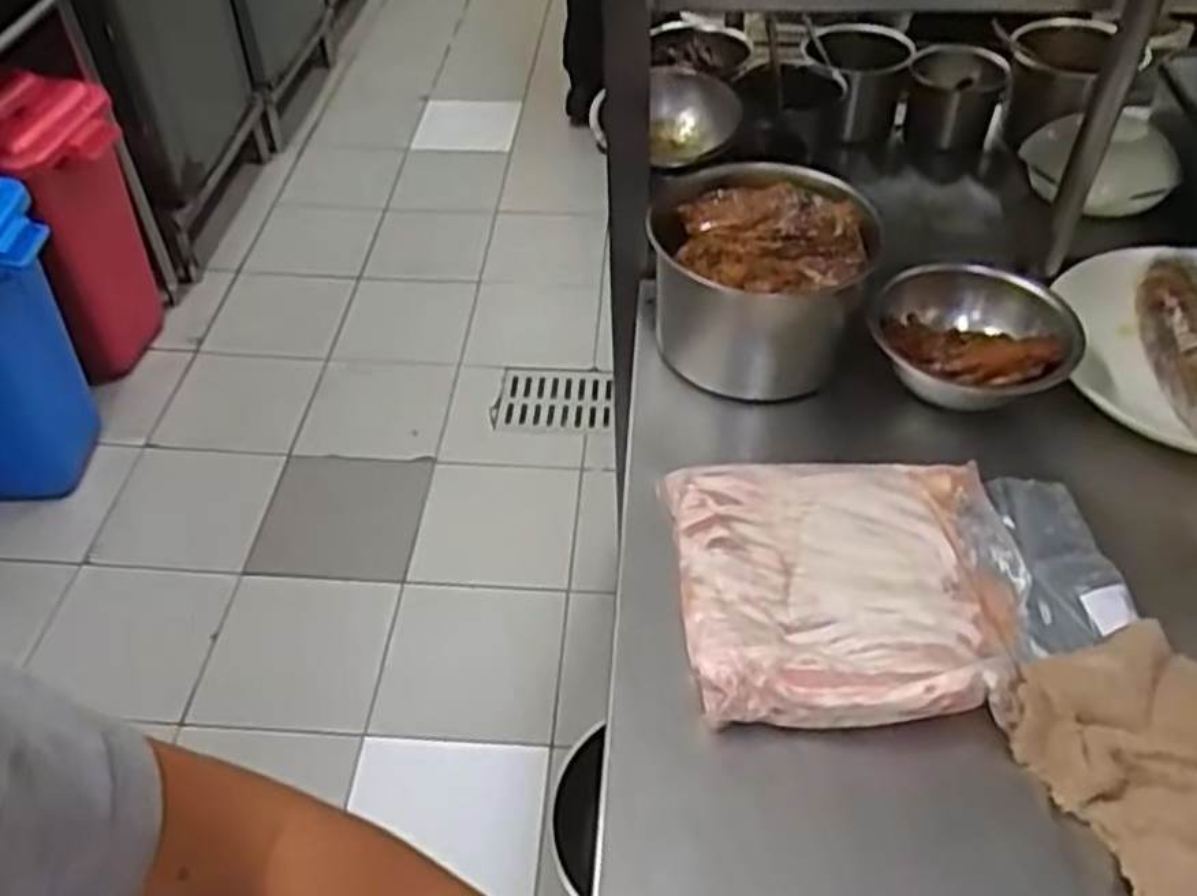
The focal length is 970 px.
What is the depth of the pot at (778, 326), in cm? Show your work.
Edges: (764, 162), (764, 401)
True size ≈ 22.2 cm
Size in the image = 401 − 162 = 239 px
Distance from the camera = focal length × true size / size in the image = 970 × 22.2 / 239 = 90.1 cm
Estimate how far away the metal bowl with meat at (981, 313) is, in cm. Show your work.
Edges: (871, 337), (1085, 337)
True size ≈ 18.7 cm
Size in the image = 1085 − 871 = 214 px
Distance from the camera = focal length × true size / size in the image = 970 × 18.7 / 214 = 84.8 cm
